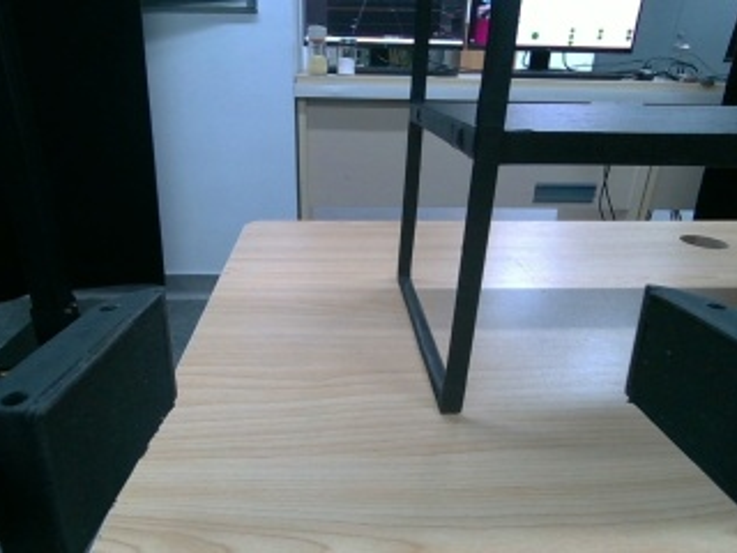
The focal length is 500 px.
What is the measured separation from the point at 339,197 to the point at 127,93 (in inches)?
27.91

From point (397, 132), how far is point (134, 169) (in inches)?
32.20

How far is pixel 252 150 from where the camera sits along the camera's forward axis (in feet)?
5.31

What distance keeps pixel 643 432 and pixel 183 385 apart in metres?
0.28

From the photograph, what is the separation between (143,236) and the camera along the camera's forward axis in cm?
149.4

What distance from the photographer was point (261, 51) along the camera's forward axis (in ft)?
4.96

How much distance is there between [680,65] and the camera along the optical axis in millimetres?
1868

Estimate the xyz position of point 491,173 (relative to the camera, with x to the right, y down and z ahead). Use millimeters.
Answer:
(58, -49, 241)

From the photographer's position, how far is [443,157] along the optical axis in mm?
1684

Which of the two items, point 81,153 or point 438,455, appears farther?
point 81,153

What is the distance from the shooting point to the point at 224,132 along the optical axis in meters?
1.59

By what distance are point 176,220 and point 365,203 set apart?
0.65m

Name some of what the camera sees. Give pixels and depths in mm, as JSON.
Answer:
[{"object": "rack leg", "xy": [468, 266], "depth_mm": 257}]

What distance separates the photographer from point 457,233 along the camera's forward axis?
642 mm

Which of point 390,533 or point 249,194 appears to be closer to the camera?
point 390,533

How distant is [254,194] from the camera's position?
1.67 m

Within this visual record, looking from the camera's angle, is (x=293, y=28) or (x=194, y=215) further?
(x=194, y=215)

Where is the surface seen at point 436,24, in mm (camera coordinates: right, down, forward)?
(251, -943, 1875)
